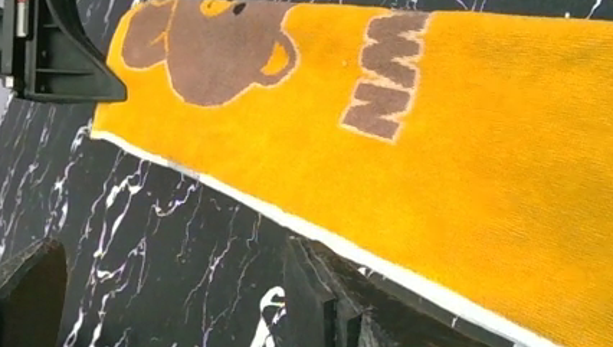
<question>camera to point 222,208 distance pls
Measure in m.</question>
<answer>Point 222,208 sits about 0.401 m away.</answer>
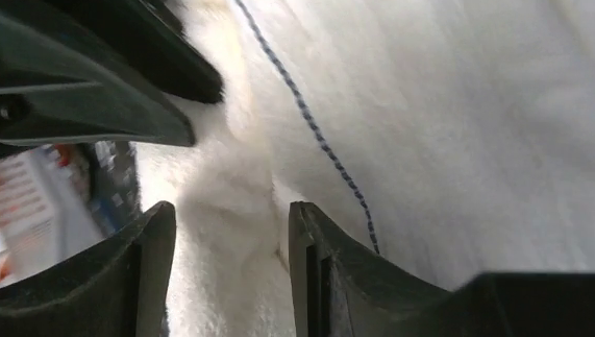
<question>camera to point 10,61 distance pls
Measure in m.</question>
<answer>Point 10,61 sits about 0.145 m away.</answer>
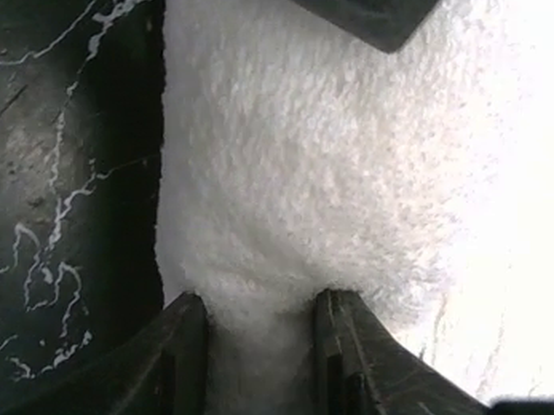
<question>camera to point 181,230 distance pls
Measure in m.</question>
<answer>Point 181,230 sits about 0.141 m away.</answer>
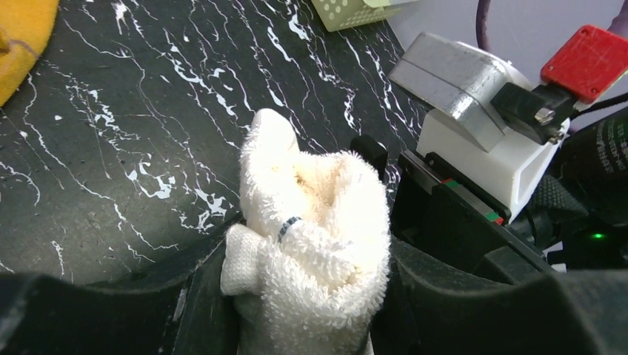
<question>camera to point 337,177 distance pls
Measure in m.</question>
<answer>Point 337,177 sits about 0.097 m away.</answer>
